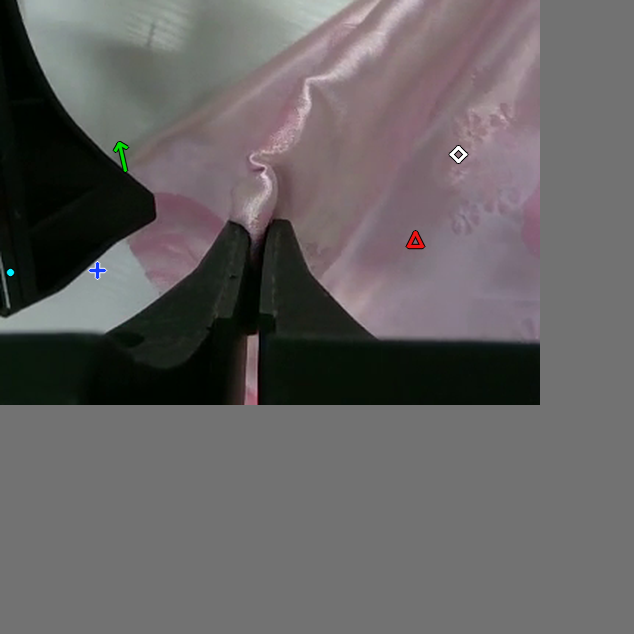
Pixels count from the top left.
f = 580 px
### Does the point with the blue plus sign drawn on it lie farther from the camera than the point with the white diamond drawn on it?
Yep

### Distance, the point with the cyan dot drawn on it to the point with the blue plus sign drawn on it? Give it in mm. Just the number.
147

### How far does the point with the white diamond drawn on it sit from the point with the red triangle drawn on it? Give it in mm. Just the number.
42

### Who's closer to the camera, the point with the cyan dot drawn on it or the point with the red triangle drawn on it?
point with the cyan dot drawn on it

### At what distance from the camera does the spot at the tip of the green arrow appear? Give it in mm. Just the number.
297

